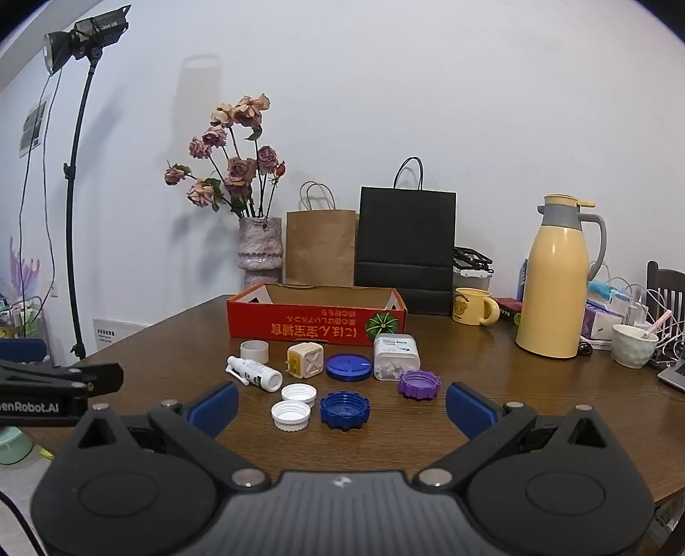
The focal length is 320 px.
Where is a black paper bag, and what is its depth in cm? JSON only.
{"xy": [405, 236], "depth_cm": 79.6}
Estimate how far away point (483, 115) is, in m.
0.776
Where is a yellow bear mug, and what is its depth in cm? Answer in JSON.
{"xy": [474, 303], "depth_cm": 72.0}
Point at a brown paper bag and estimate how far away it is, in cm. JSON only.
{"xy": [320, 238], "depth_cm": 87.5}
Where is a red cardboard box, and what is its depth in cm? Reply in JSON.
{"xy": [267, 311], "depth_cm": 56.4}
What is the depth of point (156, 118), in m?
0.901
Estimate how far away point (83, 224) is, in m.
1.042
